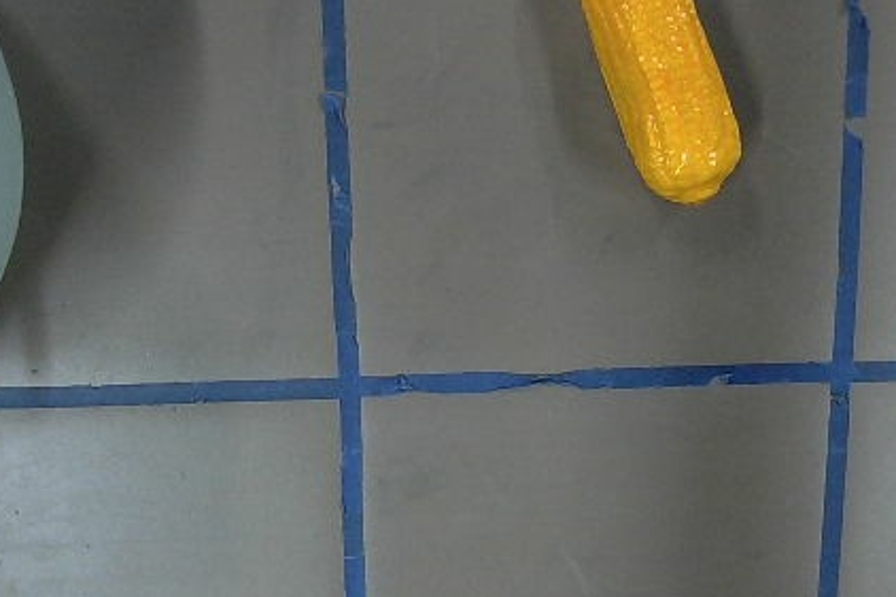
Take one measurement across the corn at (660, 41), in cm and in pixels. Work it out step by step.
Actual size ≈ 4.4 cm
Opposite edges: (598, 63), (701, 27)
Size in the image = √((701 − 598)² + (63 − 27)²) = 109 px
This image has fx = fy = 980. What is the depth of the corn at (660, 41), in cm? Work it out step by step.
Distance from the camera = focal length × actual size ÷ size in the image = 980 × 4.4 ÷ 109 = 39.6 cm
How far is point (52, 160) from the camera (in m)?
0.44
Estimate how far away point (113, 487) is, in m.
0.47
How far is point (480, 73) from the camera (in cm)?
44.0
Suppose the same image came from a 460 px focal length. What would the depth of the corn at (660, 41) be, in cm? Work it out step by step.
Distance from the camera = focal length × actual size ÷ size in the image = 460 × 4.4 ÷ 109 = 18.6 cm
